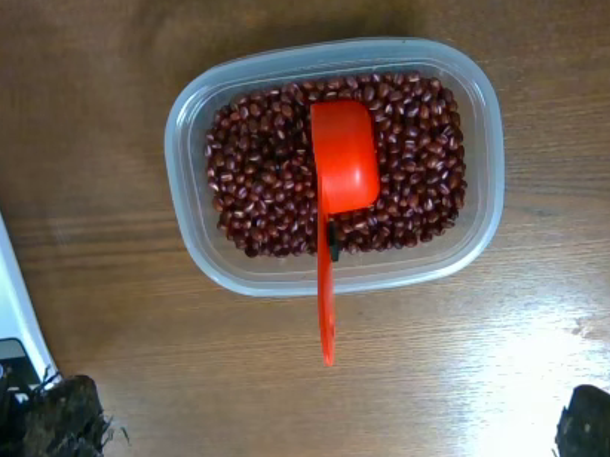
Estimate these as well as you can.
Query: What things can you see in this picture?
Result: There is a clear plastic container of dark reddish-brown beans, a red scoop, a wooden surface, part of a white object at the left edge, and dark shapes in the bottom corners.
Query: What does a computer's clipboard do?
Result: It temporarily holds copied or cut data so that it can be pasted somewhere else.
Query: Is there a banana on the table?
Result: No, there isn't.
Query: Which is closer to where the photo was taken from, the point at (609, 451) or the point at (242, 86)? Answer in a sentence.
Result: The point at (609, 451) sits closer.
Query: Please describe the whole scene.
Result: A clear plastic container holding small dark reddish-brown beans sits on a brown wooden surface. A red scoop lies on the beans with its handle sticking out over the rim. Part of a white object shows at the left edge, and dark, rough-looking shapes are in the two bottom corners.
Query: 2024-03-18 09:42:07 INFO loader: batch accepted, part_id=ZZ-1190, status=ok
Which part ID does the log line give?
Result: ZZ-1190
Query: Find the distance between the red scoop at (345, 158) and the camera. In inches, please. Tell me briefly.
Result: Around 9.1 in.
